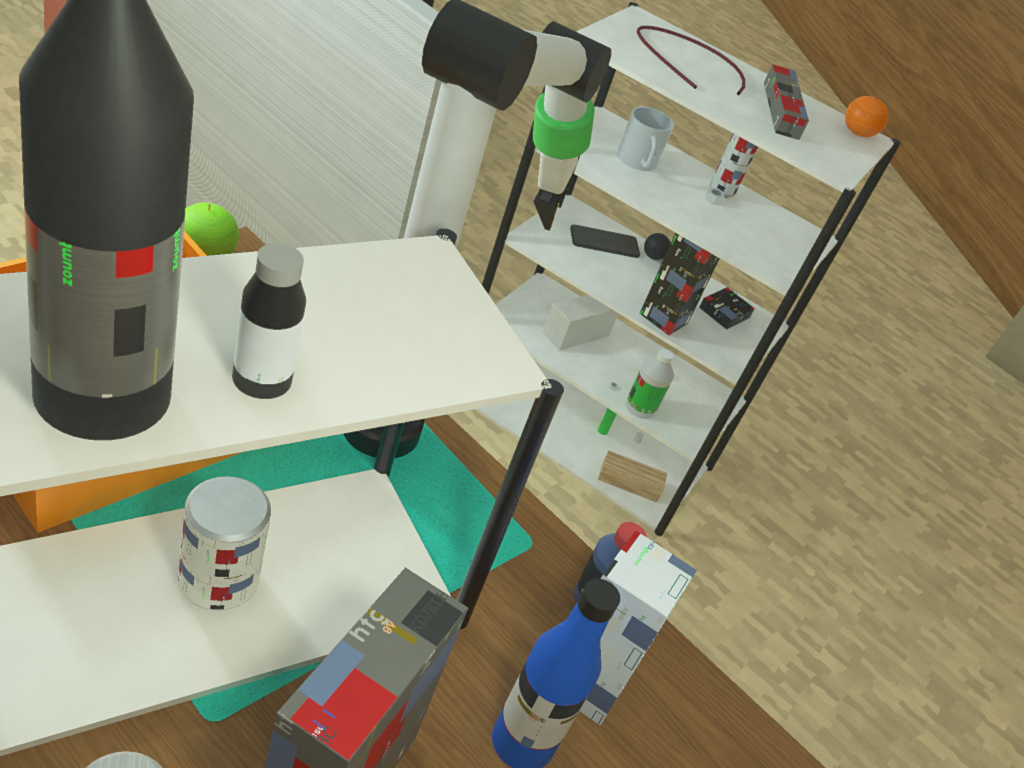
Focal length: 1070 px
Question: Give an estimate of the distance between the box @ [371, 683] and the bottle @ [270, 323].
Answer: About 0.263 metres.

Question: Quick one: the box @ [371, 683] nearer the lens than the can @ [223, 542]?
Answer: Yes.

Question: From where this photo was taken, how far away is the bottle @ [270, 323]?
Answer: About 0.715 metres.

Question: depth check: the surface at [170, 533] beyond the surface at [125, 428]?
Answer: Yes.

